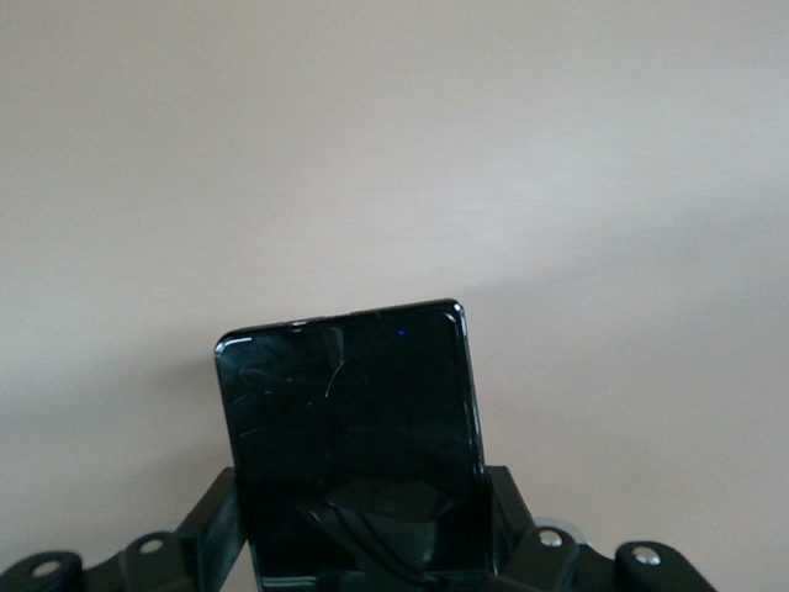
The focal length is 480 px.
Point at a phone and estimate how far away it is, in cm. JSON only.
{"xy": [351, 416], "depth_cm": 13.4}
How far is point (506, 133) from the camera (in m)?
0.254
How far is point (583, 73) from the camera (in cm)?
26.0
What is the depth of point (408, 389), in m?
0.132
